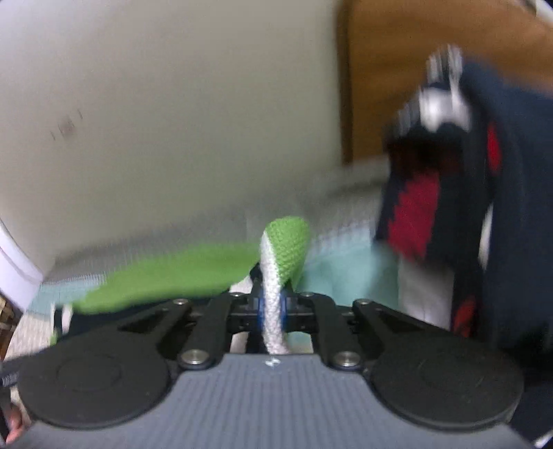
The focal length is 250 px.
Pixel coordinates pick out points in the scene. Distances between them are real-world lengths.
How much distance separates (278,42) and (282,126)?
10.2cm

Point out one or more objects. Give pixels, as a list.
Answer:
- green fabric [166, 272]
- wooden headboard [414, 51]

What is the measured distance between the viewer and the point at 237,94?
27.1 centimetres

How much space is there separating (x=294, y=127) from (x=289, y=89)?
48 mm

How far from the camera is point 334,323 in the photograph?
0.243 feet

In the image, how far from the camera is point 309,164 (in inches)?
12.29

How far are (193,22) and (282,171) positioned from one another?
214mm

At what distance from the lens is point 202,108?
285 mm

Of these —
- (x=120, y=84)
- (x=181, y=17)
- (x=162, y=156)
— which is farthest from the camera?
(x=162, y=156)

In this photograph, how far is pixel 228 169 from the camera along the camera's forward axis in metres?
0.337

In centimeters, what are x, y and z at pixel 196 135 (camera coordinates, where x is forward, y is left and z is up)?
(31.0, 9.5, 11.4)

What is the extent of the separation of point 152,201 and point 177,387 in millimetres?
381

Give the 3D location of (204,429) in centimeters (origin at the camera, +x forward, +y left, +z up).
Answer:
(3.3, 1.2, -3.7)

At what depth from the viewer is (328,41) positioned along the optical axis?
21.6 centimetres

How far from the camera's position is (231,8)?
0.652ft

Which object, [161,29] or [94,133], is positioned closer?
[161,29]

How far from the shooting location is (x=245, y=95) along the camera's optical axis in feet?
0.889
